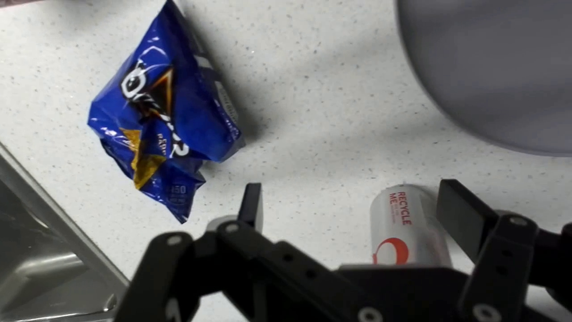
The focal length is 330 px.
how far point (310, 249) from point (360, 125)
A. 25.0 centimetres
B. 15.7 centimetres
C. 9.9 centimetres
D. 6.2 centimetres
B.
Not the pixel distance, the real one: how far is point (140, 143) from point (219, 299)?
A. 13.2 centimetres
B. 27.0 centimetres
B.
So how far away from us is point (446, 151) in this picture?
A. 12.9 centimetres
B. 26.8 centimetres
B.
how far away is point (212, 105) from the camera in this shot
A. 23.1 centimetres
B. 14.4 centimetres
A.
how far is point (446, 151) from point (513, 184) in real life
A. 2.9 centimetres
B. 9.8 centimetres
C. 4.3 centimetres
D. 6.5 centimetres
D.
